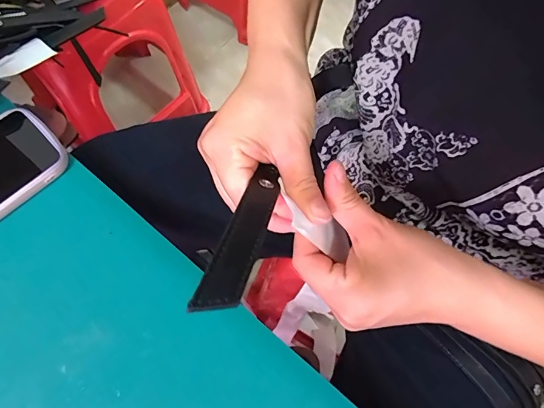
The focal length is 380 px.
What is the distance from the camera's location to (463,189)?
0.24 metres

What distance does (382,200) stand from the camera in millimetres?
361

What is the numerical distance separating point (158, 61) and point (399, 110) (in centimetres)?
129.2

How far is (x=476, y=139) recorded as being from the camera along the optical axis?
0.22m

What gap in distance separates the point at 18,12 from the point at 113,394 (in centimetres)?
39.9

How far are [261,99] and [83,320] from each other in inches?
7.81

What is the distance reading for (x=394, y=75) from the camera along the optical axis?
0.799ft

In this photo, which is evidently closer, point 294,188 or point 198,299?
point 198,299

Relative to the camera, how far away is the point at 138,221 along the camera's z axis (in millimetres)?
297

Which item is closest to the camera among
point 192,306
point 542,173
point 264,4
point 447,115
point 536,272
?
point 192,306

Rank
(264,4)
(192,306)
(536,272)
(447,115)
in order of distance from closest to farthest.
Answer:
(192,306) < (447,115) < (264,4) < (536,272)

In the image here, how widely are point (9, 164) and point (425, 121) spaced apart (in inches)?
14.59

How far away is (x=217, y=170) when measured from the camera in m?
0.23

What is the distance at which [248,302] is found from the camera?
1021mm

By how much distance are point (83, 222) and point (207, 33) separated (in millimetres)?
1306

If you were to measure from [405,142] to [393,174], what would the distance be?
35 millimetres

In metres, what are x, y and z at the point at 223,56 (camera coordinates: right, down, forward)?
(-0.177, -0.526, 1.353)

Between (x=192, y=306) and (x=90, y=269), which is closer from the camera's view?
(x=192, y=306)

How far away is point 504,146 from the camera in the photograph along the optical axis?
210mm

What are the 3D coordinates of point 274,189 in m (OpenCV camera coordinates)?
(0.001, -0.008, 0.226)

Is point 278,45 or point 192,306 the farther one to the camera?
point 278,45

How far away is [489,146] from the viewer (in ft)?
0.71

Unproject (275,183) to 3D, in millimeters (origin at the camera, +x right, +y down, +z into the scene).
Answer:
(2, -12, 230)
